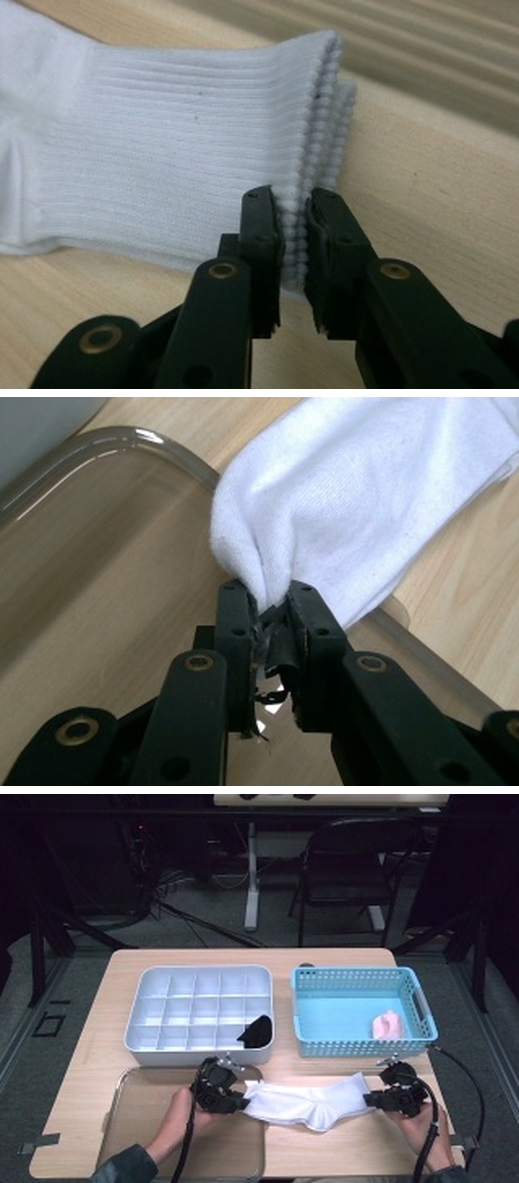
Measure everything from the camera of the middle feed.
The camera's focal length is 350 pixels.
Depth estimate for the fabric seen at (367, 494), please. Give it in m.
~0.124 m

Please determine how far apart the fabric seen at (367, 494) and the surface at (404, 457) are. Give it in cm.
~3.0 cm

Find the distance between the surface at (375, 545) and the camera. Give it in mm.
~128 mm

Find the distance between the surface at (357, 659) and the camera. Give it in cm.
~7.2 cm

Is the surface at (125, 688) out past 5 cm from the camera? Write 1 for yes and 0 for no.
1

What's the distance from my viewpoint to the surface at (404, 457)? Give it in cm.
~13.8 cm

